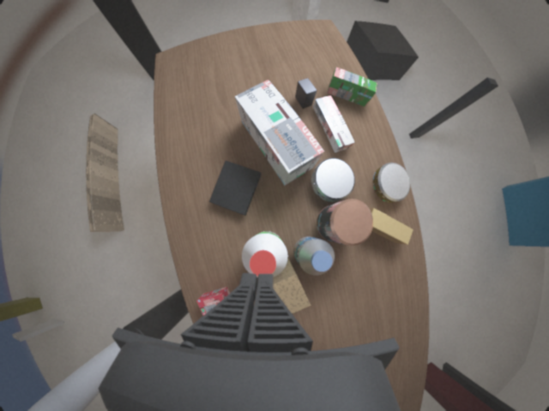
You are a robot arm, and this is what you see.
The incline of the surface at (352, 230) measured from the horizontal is 0 deg.
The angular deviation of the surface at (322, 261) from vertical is 90 deg.
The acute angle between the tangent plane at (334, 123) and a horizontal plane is 1 deg.
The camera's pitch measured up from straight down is 5 deg.
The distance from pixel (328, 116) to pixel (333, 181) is 14.2 cm.
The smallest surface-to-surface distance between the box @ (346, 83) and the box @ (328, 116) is 3.0 cm.
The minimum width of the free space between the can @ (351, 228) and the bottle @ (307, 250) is 1.1 cm.
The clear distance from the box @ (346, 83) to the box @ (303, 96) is 5.3 cm.
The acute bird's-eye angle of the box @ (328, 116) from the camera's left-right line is 70 deg.
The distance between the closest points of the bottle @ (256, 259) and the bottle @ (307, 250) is 2.1 cm.
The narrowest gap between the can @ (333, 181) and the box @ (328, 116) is 2.3 cm.
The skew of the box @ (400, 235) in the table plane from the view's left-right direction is 25 deg.
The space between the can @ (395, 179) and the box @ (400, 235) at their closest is 3.8 cm.
